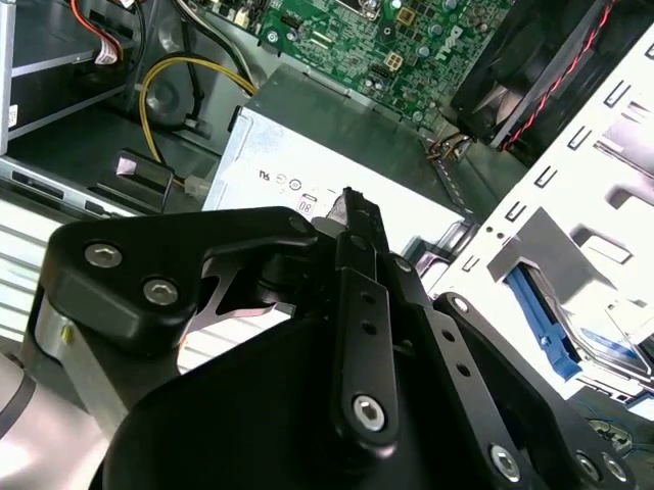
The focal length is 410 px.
1. What's the z-distance of the point at (423,142) from the camera?
A. 326 mm
B. 741 mm
C. 491 mm
D. 1117 mm
A
2. What's the z-distance of the point at (514,262) from the camera?
A. 575 mm
B. 373 mm
B
3. What's the z-distance of the point at (53,430) from the camera?
A. 187 mm
B. 383 mm
B
4. What's the z-distance of the point at (387,115) from the camera?
A. 199 mm
B. 346 mm
B
5. What's the z-distance of the point at (551,68) from the camera?
A. 53 mm
B. 180 mm
C. 80 mm
D. 120 mm
B
6. What's the z-distance of the point at (514,471) from the camera?
A. 39 mm
B. 25 mm
C. 97 mm
D. 62 mm
D
